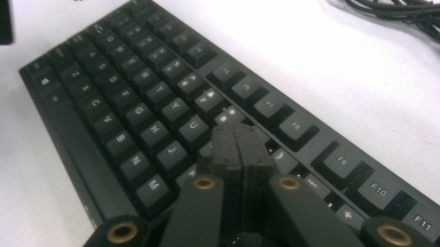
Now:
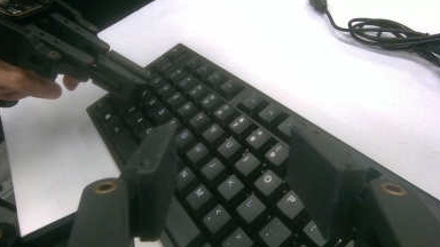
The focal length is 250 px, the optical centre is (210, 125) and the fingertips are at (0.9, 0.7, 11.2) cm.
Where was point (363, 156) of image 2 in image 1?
[350, 144]
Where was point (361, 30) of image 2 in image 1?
out of view
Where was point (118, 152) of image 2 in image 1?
[56, 128]
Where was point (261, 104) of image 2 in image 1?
[236, 76]
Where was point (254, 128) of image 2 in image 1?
[226, 106]
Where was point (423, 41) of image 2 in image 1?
[426, 11]
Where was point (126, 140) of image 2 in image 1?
[68, 113]
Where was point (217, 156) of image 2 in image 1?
[178, 138]
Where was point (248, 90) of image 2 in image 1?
[220, 58]
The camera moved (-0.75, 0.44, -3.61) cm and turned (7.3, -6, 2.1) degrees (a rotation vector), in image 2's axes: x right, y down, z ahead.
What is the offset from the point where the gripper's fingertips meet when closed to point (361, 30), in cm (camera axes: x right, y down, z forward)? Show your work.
Match in image 1: out of view, so can't triangulate
Depth by eye ≈ 23.6 cm
Right of the camera ≈ 14.4 cm
Down from the camera ≈ -9.1 cm
From the fingertips = (right, down, depth) − fingertips = (14.4, -9.1, 23.6) − (0.9, 0.7, 11.2) = (13.5, -9.8, 12.4) cm
Between the fingers? no
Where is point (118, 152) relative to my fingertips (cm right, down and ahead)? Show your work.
Match in image 1: (56, 128)
Lens distortion: small
Corrected for the turn = (56, 128) rotated by (-7.3, 6, -2.1) degrees = (89, 164)
Disparity in x = 89 − 118 = -29 px
Pixels from centre = 89 − 210 = -121 px
Depth = (focal length × move right − pixels from centre × move ahead) / disparity = (250 × (-0.75) − (-121) × (-3.61)) / (-29) = (-187.5 − 436.81) / (-29) = -624.31 / (-29) = 21.5 cm
Right of the camera = (x − centre x) × depth / focal length = (118 − 210) × 21.5 / 250 = -7.9 cm
Down from the camera = (y − centre y) × depth / focal length = (152 − 125) × 21.5 / 250 = 2.3 cm
From the fingertips = (right, down, depth) − fingertips = (-7.9, 2.3, 21.5) − (0.9, 0.7, 11.2) = (-8.8, 1.6, 10.3) cm
Between the fingers? no
